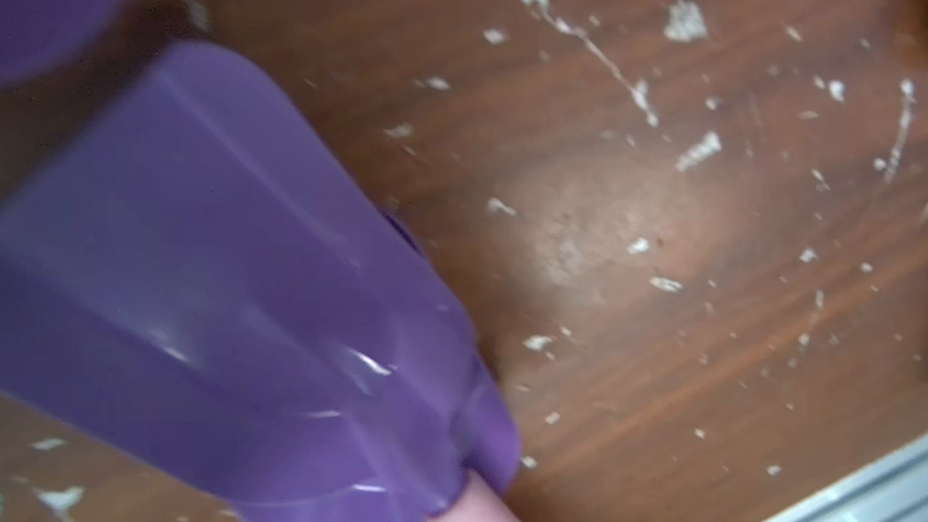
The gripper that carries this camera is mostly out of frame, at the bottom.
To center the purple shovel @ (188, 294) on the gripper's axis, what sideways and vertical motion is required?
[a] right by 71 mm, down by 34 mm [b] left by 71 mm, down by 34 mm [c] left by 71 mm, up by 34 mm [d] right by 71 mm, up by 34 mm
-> [c]
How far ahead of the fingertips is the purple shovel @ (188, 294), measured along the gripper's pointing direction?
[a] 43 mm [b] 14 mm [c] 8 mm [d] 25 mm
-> [d]
